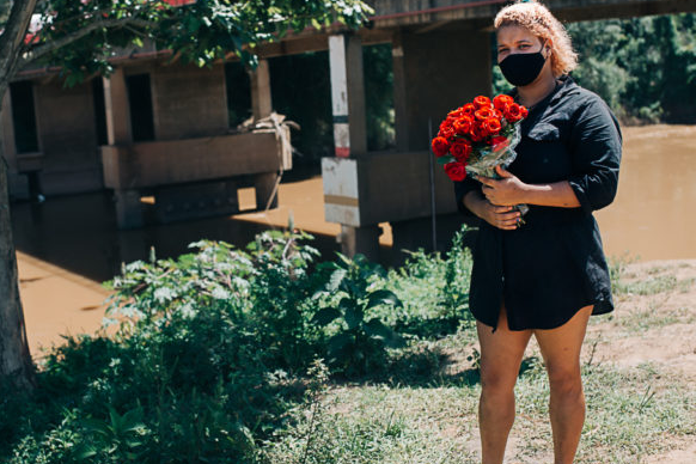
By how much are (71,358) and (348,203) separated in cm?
781

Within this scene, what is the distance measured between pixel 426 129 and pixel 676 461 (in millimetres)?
11319

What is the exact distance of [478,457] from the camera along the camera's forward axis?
396 cm

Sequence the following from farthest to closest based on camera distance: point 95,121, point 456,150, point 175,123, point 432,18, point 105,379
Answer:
point 95,121 → point 175,123 → point 432,18 → point 105,379 → point 456,150

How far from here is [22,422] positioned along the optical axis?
536 cm

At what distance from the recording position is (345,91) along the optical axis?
14560 millimetres

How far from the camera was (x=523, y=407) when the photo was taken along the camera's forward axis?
4493 millimetres

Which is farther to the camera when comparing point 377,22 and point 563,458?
point 377,22

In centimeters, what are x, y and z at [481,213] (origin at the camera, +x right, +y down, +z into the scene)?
(49, -7, 314)

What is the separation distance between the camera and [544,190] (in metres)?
3.01

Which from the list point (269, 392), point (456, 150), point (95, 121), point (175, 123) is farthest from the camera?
point (95, 121)

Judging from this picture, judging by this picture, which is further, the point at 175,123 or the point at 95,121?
the point at 95,121

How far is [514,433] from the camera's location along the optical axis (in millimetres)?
4188

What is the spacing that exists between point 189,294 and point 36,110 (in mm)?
21486

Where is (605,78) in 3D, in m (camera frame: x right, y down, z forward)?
(12.40, -7.39, 41.49)

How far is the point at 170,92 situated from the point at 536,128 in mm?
19903

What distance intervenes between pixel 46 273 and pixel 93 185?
12.8 m

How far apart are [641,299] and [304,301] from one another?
2.66 meters

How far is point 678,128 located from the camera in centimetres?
4034

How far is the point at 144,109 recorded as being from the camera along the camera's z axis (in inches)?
1299

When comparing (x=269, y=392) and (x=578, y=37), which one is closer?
(x=269, y=392)

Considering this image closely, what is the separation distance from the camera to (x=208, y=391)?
557cm

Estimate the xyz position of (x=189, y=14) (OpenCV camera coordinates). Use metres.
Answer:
(-1.17, -1.60, 6.28)
